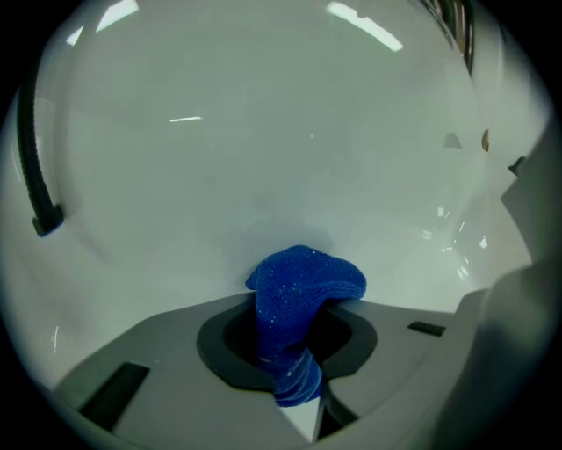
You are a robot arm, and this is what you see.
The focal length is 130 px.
Q: How far is pixel (164, 277) from where the picture was taken? Reply in plain English.
A: Roughly 7.1 cm from the viewpoint.
Q: Depth reading at the blue cloth seen at (303, 291)? Reply in plain English.
A: Depth: 6.6 cm.
Q: Give me the direct distance from the blue cloth seen at (303, 291) to pixel (252, 307). Reply in plain English.
A: My estimate is 3.2 cm.
Q: Length of the straight line joining pixel (190, 173) and pixel (225, 292)? Reply in plain English.
A: Straight line: 8.0 cm.
Q: Any idea how far pixel (269, 280) is from pixel (213, 280)? Reply in plain English.
A: 4.0 cm
Q: Find the real distance, not the image one, between pixel (164, 277) and pixel (248, 301). Reply in plain English.
A: It's about 6.2 cm.
Q: What's the camera's distance to pixel (213, 280)? Reply in plain English.
A: It's roughly 8.0 cm from the lens.
